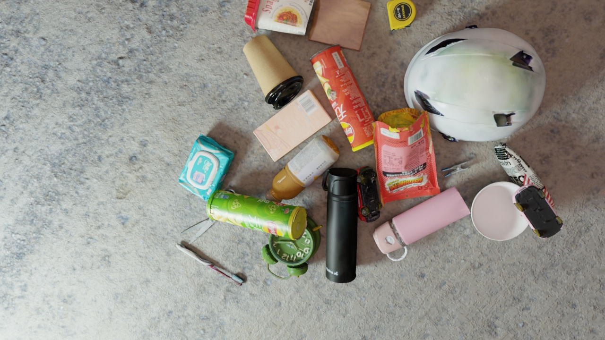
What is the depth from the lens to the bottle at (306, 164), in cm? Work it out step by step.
Edges: (269, 200), (332, 140)
Physical size across the line of sight ≈ 18.8 cm
Size in the image = √((332 - 269)² + (200 - 140)²) = 87 px
Focal length ≈ 430 px
Depth = focal length × physical size / size in the image = 430 × 18.8 / 87 = 92.9 cm
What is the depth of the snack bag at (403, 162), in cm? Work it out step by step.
Edges: (398, 108), (412, 198)
Physical size across the line of sight ≈ 18.3 cm
Size in the image = √((412 - 398)² + (198 - 108)²) = 91 px
Depth = focal length × physical size / size in the image = 430 × 18.3 / 91 = 86.5 cm
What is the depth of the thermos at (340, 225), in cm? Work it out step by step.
Edges: (339, 167), (343, 283)
Physical size across the line of sight ≈ 24.9 cm
Size in the image = √((343 - 339)² + (283 - 167)²) = 116 px
Depth = focal length × physical size / size in the image = 430 × 24.9 / 116 = 92.3 cm
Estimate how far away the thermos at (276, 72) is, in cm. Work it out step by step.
Edges: (245, 44), (292, 99)
Physical size across the line of sight ≈ 15.3 cm
Size in the image = √((292 - 245)² + (99 - 44)²) = 72 px
Depth = focal length × physical size / size in the image = 430 × 15.3 / 72 = 91.4 cm
